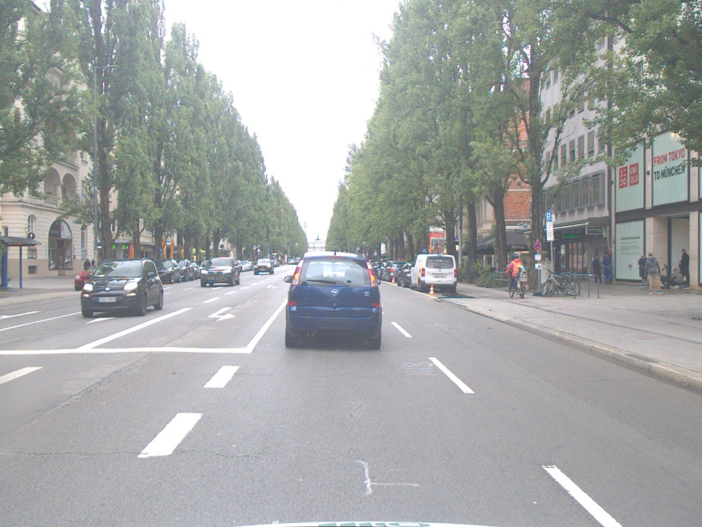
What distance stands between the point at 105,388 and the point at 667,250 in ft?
115

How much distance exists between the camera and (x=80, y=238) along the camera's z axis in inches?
2557

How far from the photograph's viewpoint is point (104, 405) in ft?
24.2

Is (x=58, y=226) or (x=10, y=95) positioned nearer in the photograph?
(x=10, y=95)

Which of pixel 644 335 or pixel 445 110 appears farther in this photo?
pixel 445 110

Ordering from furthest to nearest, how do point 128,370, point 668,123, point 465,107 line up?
point 465,107 > point 668,123 > point 128,370

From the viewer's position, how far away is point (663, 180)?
36.3m

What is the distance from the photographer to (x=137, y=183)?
178ft

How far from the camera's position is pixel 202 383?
8730 millimetres

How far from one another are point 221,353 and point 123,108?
45820mm

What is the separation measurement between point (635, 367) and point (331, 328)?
15.5 ft

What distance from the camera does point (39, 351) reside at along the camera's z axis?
1166 cm

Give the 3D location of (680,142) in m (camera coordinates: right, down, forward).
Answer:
(8.64, -3.02, 18.71)

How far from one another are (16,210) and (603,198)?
135 ft

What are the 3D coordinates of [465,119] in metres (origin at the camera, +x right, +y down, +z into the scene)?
(6.56, -7.87, 40.77)

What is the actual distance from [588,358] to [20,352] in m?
9.44

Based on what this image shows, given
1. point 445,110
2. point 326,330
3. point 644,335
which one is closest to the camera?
point 326,330

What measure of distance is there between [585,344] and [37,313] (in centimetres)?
1603

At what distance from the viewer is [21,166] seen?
106 ft

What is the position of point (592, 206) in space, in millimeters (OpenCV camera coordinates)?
(15195, -3443, 44917)

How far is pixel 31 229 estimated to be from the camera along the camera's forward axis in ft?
178

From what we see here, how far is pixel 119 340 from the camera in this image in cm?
1318
